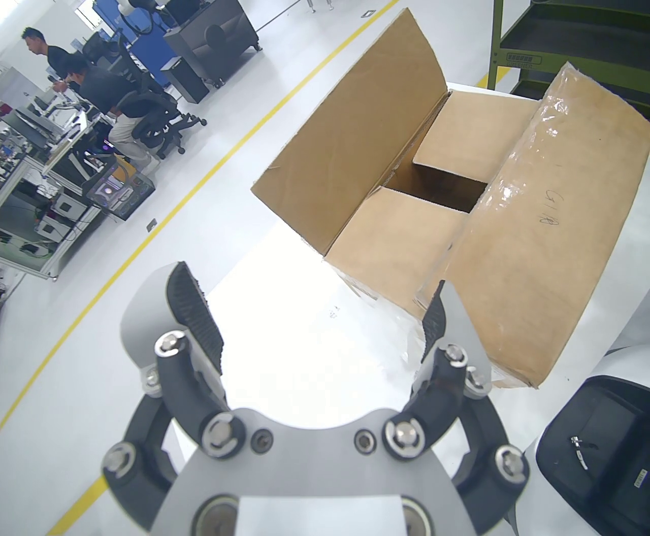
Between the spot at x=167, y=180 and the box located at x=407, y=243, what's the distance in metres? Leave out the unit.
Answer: 2.86
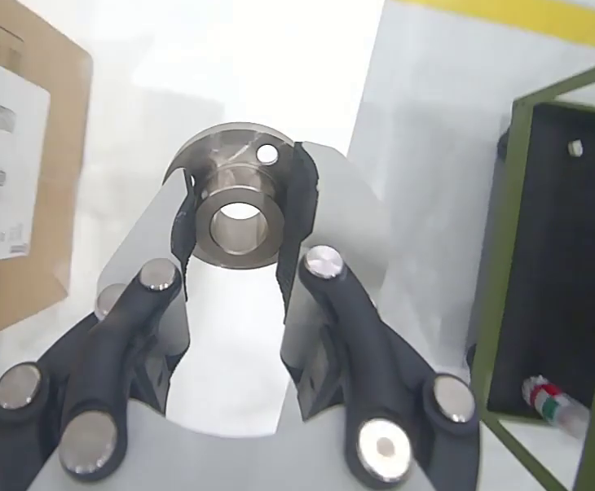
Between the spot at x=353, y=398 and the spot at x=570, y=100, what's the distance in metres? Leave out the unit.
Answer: 1.13
